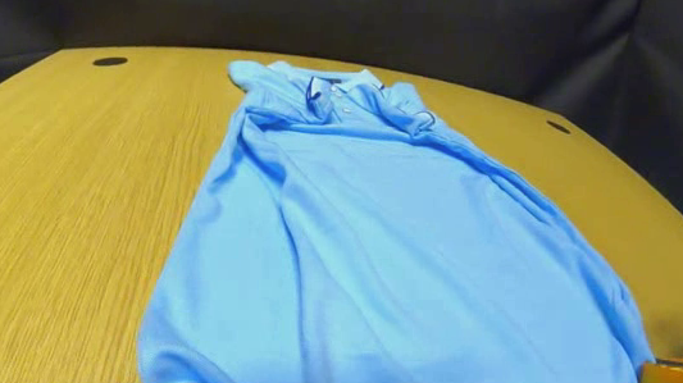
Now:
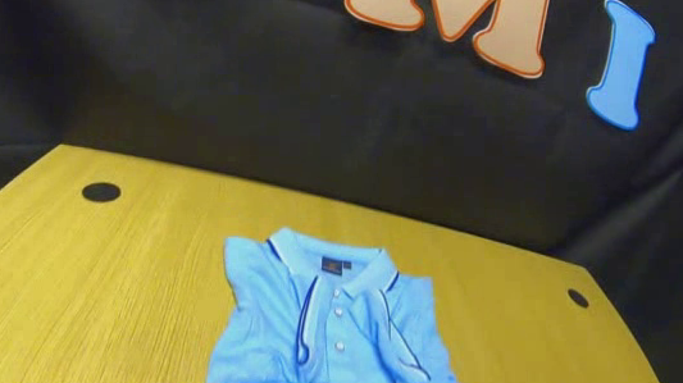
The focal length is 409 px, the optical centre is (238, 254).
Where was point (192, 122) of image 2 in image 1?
[182, 7]
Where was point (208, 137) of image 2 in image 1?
[197, 19]
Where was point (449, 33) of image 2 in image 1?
out of view
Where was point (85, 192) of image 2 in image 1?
[89, 63]
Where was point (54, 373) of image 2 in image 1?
[100, 139]
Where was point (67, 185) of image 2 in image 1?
[70, 65]
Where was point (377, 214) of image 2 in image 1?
[356, 69]
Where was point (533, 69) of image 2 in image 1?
out of view
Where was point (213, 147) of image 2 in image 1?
[202, 27]
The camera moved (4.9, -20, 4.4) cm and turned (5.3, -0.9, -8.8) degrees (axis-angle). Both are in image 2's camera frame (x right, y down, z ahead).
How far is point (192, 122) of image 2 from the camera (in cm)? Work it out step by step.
Match in image 1: (182, 7)
Lens distortion: too large to triangulate
Estimated depth ≈ 55.0 cm
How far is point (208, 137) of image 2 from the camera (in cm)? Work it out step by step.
Match in image 1: (197, 19)
Lens distortion: too large to triangulate
Estimated depth ≈ 56.6 cm
